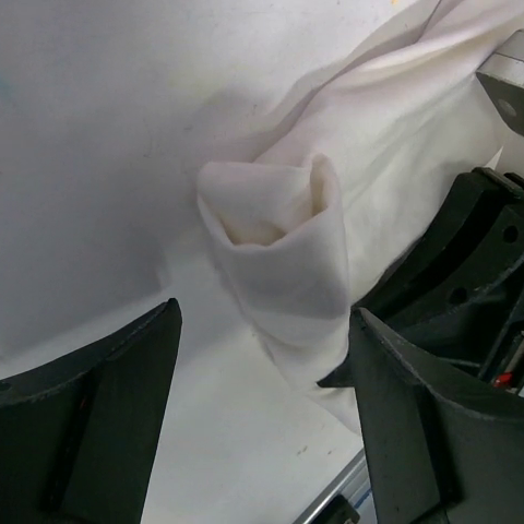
The lateral move that lines the hand up with the fabric at pixel <322, 255> is 20mm to the right.
Along the tool axis, the fabric at pixel <322, 255> sits beyond the tool tip by 14mm.
